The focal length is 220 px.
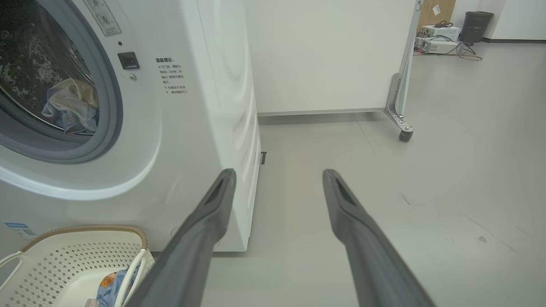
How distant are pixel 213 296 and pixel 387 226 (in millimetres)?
492

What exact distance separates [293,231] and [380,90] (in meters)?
0.79

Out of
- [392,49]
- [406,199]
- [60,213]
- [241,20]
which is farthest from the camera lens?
[392,49]

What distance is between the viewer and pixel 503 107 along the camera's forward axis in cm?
118.8

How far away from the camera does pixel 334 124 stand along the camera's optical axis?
1.16 metres

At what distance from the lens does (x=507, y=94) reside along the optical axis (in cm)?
133.4

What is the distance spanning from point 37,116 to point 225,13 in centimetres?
43.8

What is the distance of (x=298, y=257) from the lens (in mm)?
543

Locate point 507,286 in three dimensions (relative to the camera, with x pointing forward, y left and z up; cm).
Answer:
(43.6, -51.7, -29.2)

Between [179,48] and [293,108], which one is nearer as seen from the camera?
[179,48]

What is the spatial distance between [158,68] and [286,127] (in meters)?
0.93

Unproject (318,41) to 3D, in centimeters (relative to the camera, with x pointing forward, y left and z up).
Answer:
(93.1, -18.3, 45.6)

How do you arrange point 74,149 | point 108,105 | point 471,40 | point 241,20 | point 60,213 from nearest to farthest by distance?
point 108,105 → point 74,149 → point 60,213 → point 241,20 → point 471,40

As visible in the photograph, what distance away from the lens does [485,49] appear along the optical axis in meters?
2.46

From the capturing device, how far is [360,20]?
2.898 ft

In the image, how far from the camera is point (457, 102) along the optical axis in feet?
4.21

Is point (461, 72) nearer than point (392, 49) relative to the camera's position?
No

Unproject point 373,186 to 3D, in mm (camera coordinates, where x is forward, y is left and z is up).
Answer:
(746, -341, -111)

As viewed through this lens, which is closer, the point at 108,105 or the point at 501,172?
the point at 108,105

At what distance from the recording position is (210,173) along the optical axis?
0.38m

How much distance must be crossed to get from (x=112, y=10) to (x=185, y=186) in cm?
26.9

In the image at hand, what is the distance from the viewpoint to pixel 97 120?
0.45 metres

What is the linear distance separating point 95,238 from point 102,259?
80 millimetres
